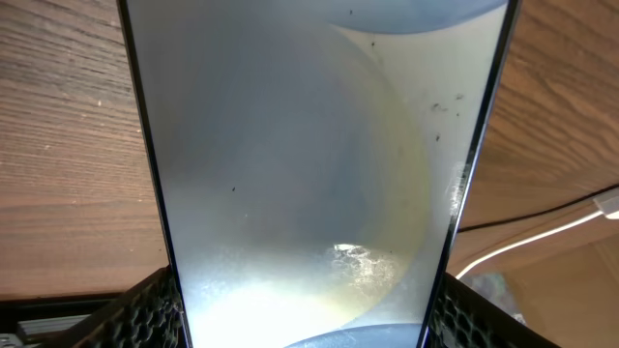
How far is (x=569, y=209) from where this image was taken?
0.394 meters

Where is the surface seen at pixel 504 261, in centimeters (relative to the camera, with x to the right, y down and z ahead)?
(40.3, 18.0, 64.7)

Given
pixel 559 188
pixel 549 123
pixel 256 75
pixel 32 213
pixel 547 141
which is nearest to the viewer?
pixel 256 75

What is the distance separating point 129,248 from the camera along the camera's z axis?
0.797ft

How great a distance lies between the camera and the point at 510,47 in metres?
0.138

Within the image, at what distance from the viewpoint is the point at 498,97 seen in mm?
167

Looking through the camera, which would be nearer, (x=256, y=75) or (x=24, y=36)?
(x=256, y=75)

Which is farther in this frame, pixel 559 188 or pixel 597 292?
pixel 597 292

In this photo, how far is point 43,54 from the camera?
10.2cm

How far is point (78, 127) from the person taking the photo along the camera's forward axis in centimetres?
13.1

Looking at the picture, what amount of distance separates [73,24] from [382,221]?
109mm

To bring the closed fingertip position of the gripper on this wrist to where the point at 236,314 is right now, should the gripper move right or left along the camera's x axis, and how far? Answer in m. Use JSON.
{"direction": "left", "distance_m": 0.021}

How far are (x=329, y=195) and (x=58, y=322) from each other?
383 millimetres

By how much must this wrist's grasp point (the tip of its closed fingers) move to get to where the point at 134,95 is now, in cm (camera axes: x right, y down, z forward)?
(-6.8, -6.5, 2.7)

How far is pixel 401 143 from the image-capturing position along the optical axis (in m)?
0.068

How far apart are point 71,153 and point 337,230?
13.5 cm

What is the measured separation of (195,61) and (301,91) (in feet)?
0.071

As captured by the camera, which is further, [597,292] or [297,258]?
[597,292]

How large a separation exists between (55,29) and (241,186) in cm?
8.1

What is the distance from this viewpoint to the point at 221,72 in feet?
0.205

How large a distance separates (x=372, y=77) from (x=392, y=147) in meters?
0.016

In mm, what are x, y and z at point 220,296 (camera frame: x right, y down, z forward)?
(-26, 34, 89)

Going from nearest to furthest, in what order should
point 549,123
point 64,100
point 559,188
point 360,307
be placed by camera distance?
1. point 360,307
2. point 64,100
3. point 549,123
4. point 559,188

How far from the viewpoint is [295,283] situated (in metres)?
0.086

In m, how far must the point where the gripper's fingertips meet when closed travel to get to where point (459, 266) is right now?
0.580

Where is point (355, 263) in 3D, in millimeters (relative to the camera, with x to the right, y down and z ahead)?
(12, 23, 82)

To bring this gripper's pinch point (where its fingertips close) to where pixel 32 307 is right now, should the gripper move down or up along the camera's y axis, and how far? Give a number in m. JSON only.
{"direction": "down", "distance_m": 0.095}
